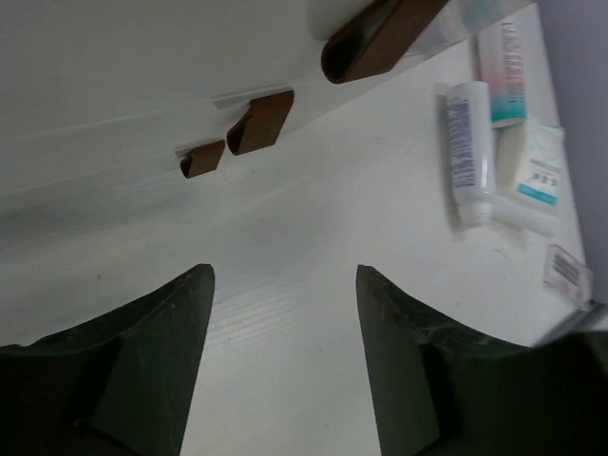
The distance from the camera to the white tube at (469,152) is 39.3 centimetres.
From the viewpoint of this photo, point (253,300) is 28.5 centimetres away.
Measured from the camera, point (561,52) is 59.8 centimetres away.
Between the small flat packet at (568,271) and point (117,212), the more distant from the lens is the small flat packet at (568,271).
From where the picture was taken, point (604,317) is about 61.7 centimetres away.
